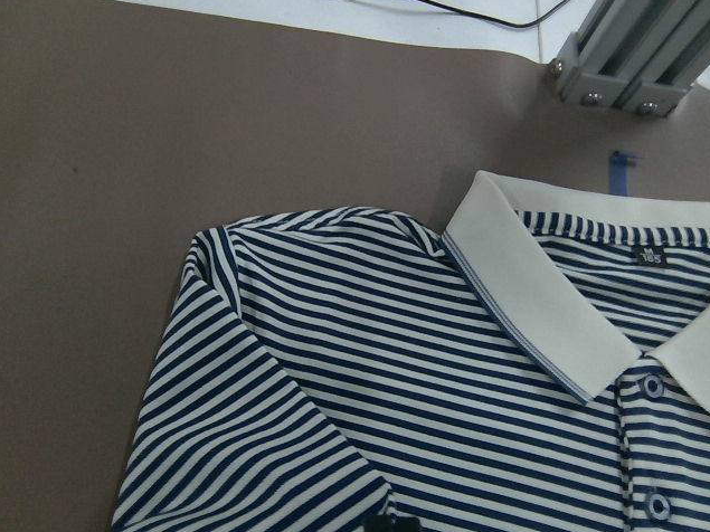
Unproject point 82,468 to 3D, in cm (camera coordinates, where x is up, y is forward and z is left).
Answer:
(-8.0, 20.3, 10.7)

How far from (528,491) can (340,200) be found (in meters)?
0.157

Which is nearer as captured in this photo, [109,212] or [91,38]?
[109,212]

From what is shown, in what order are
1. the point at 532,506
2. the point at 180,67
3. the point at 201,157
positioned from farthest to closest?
the point at 180,67, the point at 201,157, the point at 532,506

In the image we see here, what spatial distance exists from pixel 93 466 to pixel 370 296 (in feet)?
0.437

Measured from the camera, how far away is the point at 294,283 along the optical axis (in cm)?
24.0

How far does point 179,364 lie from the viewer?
217mm

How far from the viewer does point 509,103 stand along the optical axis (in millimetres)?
296

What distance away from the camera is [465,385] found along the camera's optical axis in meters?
0.229

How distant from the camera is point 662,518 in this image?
20.9 centimetres

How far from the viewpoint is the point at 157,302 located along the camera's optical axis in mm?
234

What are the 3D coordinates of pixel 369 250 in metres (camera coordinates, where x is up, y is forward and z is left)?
(0.007, 0.247, -0.007)

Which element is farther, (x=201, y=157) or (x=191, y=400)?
(x=201, y=157)

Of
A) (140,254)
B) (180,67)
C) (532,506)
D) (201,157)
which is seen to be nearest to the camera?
(532,506)

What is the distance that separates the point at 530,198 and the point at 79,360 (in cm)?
21.9

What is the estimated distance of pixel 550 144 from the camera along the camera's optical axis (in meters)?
0.288

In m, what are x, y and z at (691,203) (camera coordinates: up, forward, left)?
(0.033, 0.275, -0.179)

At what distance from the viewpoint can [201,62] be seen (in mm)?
290

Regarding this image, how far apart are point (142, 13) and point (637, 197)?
29.6 cm

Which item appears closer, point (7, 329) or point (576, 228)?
point (7, 329)

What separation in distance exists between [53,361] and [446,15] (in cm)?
42.9

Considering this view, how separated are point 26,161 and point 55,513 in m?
0.164

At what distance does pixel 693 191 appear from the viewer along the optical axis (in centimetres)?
28.6
